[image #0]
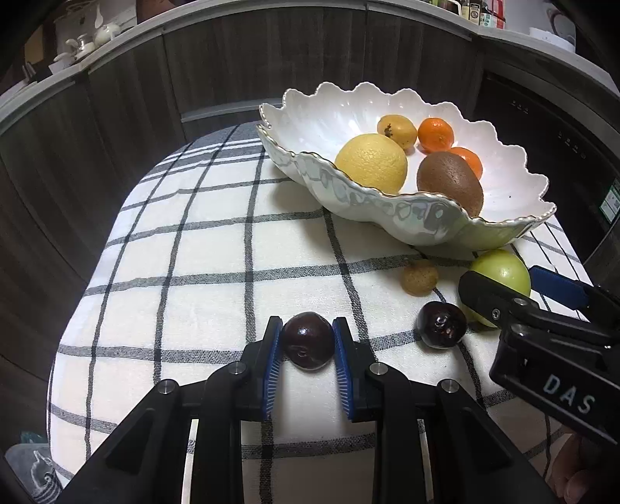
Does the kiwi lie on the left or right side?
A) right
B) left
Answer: A) right
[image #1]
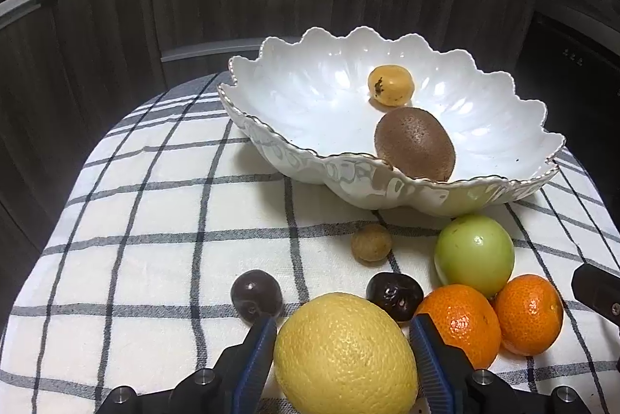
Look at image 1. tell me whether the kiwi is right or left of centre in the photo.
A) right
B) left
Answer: A) right
